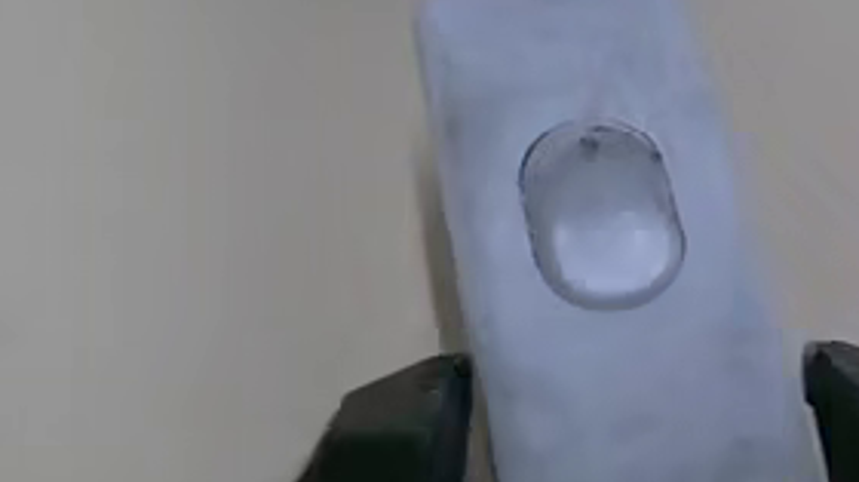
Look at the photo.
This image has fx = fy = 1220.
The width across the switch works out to 0.012 metres.
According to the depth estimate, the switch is 0.092 metres from the camera.
